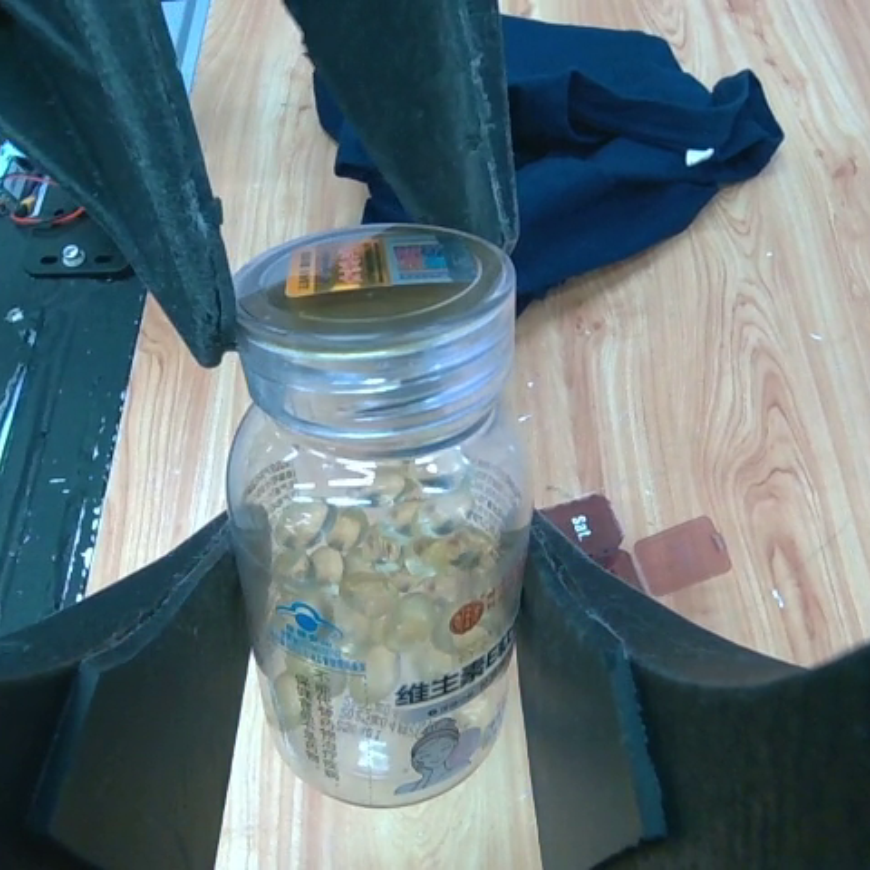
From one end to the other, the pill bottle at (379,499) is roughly 9.7 centimetres.
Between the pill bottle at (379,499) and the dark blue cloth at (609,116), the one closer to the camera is the pill bottle.
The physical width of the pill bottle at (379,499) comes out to 4.6 centimetres.
